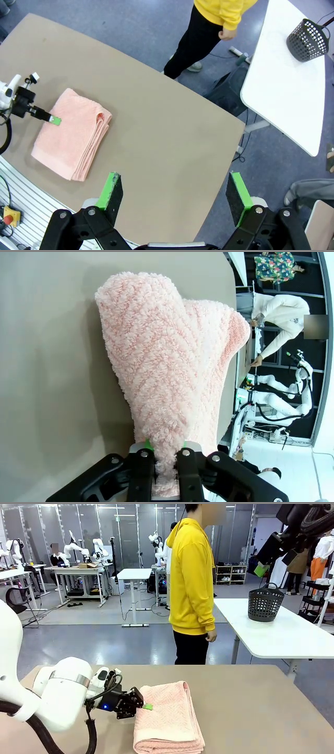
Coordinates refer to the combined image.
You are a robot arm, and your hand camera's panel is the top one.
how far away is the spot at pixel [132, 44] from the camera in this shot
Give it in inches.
64.6
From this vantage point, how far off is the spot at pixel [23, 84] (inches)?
23.2
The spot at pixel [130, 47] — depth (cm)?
163.2
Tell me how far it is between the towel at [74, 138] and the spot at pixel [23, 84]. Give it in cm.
35.7
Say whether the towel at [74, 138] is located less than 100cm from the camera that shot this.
Yes
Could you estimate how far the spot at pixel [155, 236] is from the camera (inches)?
23.1
